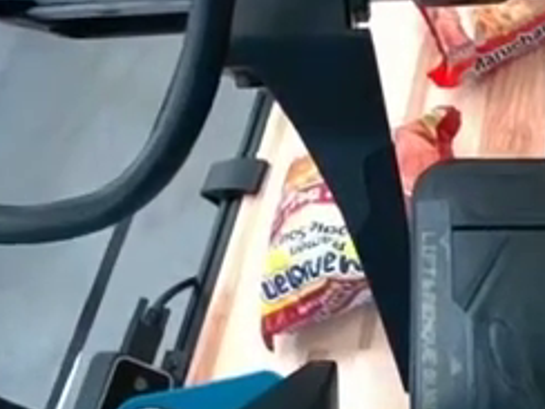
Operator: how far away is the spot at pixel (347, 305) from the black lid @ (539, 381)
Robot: Approximately 30.9 cm.
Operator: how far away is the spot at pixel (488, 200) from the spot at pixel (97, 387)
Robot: Approximately 38.7 cm.
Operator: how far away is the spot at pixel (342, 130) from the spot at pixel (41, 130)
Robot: Approximately 277.4 cm.
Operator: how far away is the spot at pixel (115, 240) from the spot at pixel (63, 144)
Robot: Approximately 59.7 cm.
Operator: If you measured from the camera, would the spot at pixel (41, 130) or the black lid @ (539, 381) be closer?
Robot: The closer one is the black lid @ (539, 381).
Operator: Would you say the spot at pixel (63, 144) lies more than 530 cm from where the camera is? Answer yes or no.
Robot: No
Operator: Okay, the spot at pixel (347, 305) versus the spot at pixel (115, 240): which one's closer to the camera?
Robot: That's the spot at pixel (347, 305).
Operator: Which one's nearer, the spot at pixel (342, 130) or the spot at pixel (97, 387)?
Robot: The spot at pixel (342, 130) is nearer the lens.
